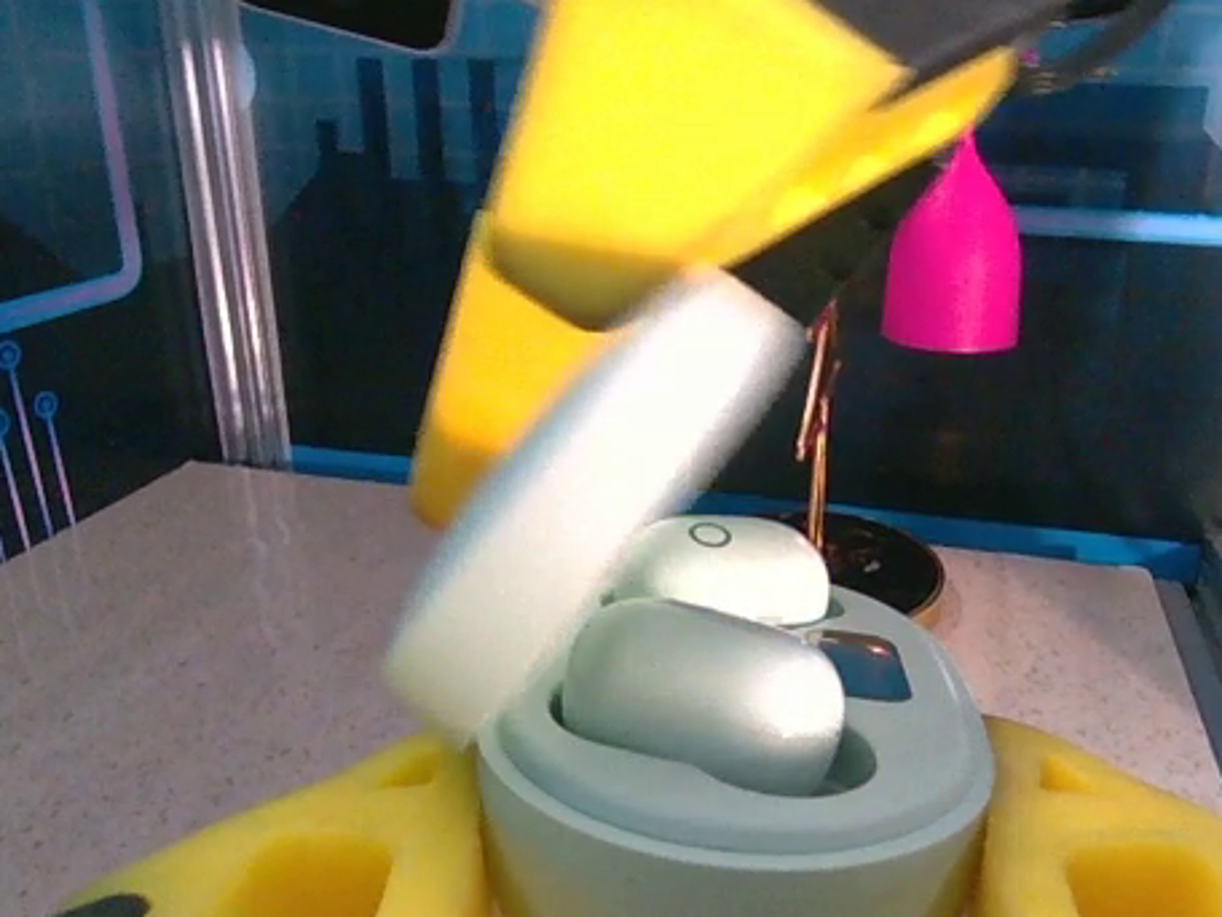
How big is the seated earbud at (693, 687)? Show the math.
Actual size ≈ 2.0 cm
Opposite edges: (572, 650), (839, 732)
Size in pixels = √((839 - 572)² + (732 - 650)²) = 279 px
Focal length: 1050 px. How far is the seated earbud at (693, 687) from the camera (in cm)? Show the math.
Distance from the camera = focal length × actual size / size in pixels = 1050 × 2.0 / 279 = 7.5 cm
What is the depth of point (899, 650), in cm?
8.8
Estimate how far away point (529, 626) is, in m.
0.072
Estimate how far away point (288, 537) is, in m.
0.688
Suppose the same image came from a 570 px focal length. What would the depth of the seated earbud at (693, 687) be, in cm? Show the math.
Distance from the camera = focal length × actual size / size in pixels = 570 × 2.0 / 279 = 4.1 cm
